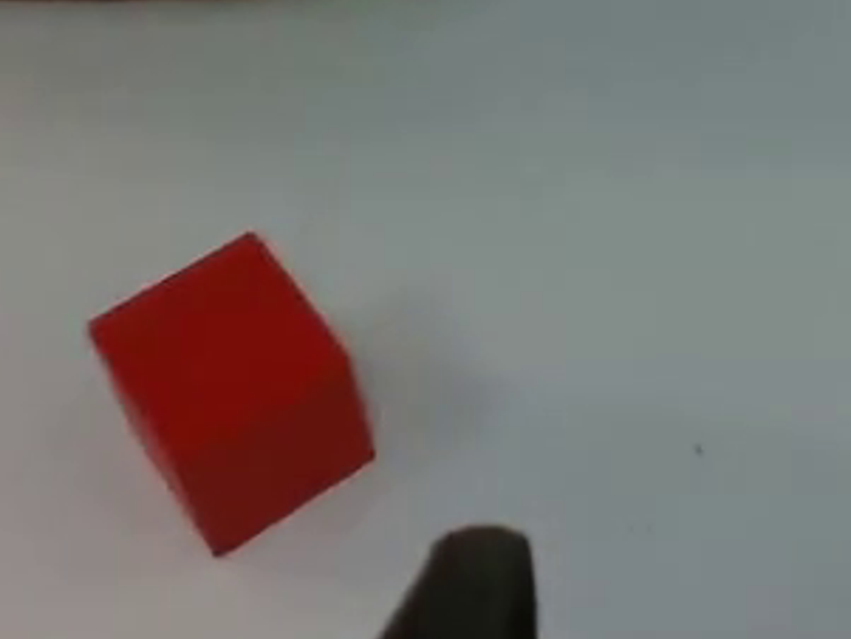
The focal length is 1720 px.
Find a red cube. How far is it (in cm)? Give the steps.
Pixel: (230, 374)
Endpoints: (168, 279), (308, 498)
Size in the image = sqrt((308 - 168)^2 + (498 - 279)^2) = 260 px
Actual size: about 6.5 cm
Depth = focal length * actual size / size in the image = 1720 * 6.5 / 260 = 43.0 cm
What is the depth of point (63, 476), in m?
0.446
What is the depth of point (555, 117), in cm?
52.3
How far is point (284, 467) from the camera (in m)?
0.422
